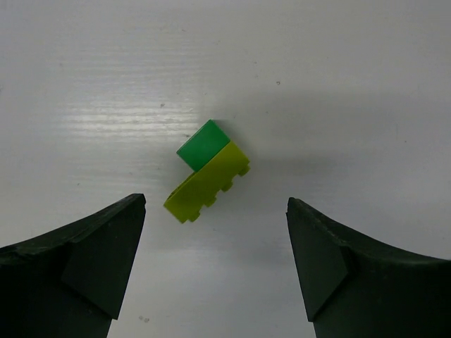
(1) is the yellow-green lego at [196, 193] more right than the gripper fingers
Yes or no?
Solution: No
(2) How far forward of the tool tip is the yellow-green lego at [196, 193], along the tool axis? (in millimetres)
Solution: Around 25 millimetres forward.
